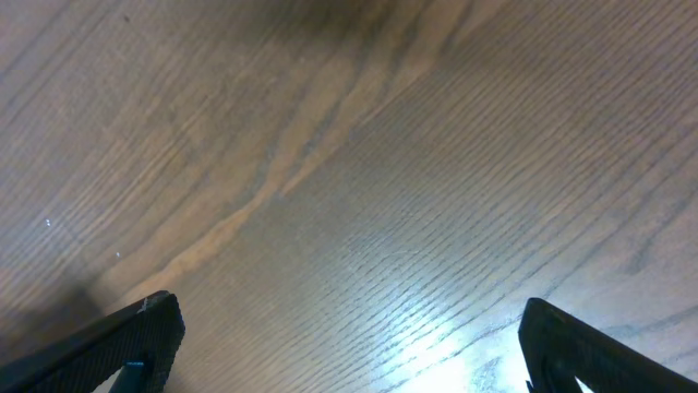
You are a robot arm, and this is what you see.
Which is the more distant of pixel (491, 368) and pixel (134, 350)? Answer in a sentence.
Pixel (491, 368) sits farther back.
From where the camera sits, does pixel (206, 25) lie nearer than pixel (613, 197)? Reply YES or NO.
NO
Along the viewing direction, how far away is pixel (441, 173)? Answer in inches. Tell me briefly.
Estimated at 9.1 in.
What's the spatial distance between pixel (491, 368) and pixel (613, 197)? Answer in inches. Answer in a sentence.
That's roughly 5.4 in.
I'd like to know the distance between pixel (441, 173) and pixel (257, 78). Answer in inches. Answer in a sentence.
It's about 5.6 in.
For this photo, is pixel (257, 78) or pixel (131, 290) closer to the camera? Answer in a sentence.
It looks like pixel (257, 78) is nearer.
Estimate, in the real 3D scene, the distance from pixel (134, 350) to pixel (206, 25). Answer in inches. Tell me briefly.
Best guess: 9.3 in.
